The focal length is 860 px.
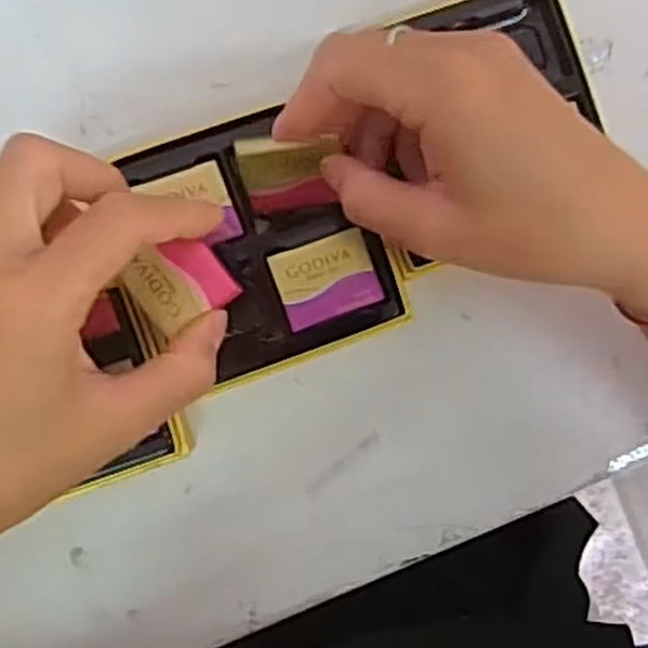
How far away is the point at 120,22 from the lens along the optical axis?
36.4 cm

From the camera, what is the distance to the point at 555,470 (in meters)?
0.368

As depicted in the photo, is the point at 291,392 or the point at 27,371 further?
the point at 291,392

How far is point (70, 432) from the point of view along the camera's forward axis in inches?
10.67

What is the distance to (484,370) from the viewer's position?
14.49 inches

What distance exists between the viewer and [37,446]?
0.266 m

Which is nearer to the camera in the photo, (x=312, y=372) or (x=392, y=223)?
(x=392, y=223)

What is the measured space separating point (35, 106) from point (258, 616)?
23.0 centimetres

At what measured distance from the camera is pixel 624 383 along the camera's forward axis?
372mm

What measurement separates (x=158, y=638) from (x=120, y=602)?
0.022 m

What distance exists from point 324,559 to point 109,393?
138 millimetres

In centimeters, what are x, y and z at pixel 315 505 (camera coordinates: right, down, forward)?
(-0.3, 7.8, 36.6)

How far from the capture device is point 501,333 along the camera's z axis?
366 mm

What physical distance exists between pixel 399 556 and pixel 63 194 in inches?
7.95

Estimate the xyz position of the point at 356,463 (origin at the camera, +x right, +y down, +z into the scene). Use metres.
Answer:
(0.014, 0.060, 0.366)

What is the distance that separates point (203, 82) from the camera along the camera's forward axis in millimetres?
365

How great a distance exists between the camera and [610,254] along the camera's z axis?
0.271 m

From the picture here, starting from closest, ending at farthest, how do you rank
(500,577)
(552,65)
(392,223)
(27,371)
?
1. (27,371)
2. (392,223)
3. (552,65)
4. (500,577)

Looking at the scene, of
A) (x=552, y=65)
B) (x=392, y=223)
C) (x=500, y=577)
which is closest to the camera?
(x=392, y=223)

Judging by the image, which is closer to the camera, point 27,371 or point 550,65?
point 27,371

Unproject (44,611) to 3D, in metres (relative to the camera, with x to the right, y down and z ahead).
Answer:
(-0.116, 0.121, 0.365)

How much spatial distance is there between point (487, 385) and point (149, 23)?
0.207 meters
